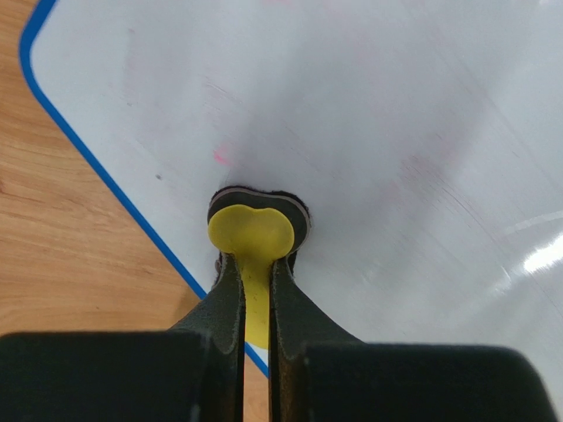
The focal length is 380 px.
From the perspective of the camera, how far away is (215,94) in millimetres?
200

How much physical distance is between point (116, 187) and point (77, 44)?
0.073m

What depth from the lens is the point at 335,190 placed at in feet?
0.717

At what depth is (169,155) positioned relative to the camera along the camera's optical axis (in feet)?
0.654

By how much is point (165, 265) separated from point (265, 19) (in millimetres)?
142

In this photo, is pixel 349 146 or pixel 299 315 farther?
pixel 349 146

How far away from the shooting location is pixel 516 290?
0.251 meters

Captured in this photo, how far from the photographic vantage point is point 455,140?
22.8 centimetres

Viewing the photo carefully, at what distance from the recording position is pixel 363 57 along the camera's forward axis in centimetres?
21.2

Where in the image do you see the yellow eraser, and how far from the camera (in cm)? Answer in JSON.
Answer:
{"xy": [250, 230], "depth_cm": 13.0}

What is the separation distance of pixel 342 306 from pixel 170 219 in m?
0.112

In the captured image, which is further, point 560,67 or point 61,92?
point 560,67

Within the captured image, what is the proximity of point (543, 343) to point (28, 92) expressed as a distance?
34.5 centimetres

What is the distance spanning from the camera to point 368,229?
226 millimetres

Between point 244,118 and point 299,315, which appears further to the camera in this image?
point 244,118

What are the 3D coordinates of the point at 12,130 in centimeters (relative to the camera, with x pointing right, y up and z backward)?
(-13.5, 4.0, -18.3)

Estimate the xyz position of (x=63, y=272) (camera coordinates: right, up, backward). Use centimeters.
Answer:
(-11.7, -3.3, -19.7)

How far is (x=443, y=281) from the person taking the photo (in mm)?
240
